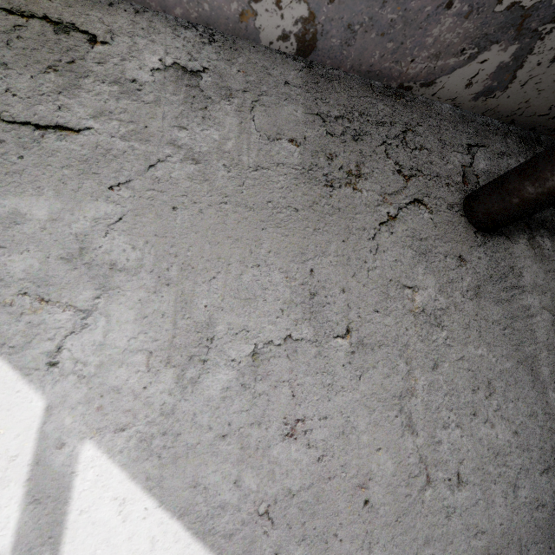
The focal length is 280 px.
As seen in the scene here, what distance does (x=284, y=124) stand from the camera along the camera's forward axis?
316cm

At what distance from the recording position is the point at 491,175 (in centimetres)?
396

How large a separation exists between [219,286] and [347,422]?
5.49 feet

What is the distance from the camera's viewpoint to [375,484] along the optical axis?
95.1 inches

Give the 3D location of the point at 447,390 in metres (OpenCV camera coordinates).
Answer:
(1.76, 1.17, 2.86)

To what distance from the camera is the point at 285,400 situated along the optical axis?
2391 millimetres

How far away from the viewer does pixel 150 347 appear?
2207mm

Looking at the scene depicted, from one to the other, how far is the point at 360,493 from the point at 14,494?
250cm

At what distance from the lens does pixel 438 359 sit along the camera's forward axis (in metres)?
2.92

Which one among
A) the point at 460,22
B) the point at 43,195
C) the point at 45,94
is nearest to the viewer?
the point at 43,195

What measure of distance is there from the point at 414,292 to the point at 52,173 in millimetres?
3628

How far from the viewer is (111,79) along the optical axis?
271 cm

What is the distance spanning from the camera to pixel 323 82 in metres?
3.51

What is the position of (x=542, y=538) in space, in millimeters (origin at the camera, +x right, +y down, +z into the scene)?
(2605, 2562, 2729)

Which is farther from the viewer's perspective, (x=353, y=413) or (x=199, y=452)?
(x=353, y=413)

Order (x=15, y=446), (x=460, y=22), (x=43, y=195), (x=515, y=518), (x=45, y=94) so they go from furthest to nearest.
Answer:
(x=460, y=22) > (x=515, y=518) > (x=45, y=94) > (x=43, y=195) > (x=15, y=446)

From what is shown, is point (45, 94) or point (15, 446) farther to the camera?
point (45, 94)

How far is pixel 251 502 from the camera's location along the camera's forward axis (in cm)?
213

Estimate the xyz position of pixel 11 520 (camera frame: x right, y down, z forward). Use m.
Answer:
(-1.67, 1.53, 1.75)

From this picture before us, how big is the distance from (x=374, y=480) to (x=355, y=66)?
4674 mm

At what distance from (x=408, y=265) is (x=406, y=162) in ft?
4.63

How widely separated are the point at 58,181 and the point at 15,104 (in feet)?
2.66

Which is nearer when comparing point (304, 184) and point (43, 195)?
point (43, 195)
